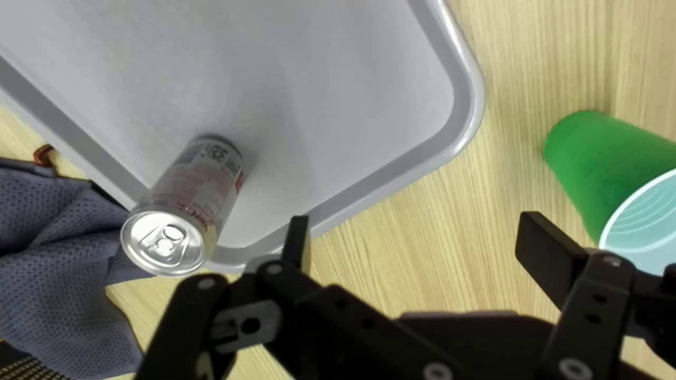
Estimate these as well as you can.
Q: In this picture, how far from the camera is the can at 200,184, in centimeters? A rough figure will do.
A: 26 cm
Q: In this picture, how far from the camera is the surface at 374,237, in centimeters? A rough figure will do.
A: 38 cm
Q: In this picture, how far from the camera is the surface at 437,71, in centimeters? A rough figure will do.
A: 29 cm
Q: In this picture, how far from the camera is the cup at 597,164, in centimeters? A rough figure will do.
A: 25 cm
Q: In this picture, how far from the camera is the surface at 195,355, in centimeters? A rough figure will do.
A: 8 cm
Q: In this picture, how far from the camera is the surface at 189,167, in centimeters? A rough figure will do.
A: 27 cm
